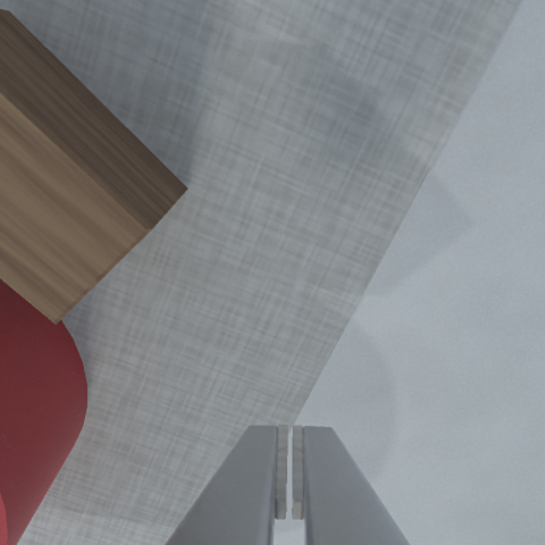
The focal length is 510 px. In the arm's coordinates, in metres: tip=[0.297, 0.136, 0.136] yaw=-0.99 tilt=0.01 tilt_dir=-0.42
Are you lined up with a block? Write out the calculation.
Block: at (27, 158)
Going straight down, the gripper lands at: (289, 332)
Offset right in the image ≈ -0.049 m
Offset up in the image ≈ 0.055 m
Image right, in the arm's axes = (cos(yaw), sin(yaw)) = (cos(-0.99), sin(-0.99)) = (0.549, -0.836)
Image up, in the arm's axes = (-sin(yaw), cos(yaw)) = (0.836, 0.549)
Move = offset right × image right + offset up × image up = -0.049 × (0.549, -0.836) + 0.055 × (0.836, 0.549) = (0.019, 0.071) m
Goal = tip + move = (0.297, 0.136) + (0.019, 0.071) = (0.316, 0.207) m
Distance to move = √(0.019² + 0.071²) = 0.073 m
Lined up (within 0.02 m)? 0.073 ≥ 0.02, so no
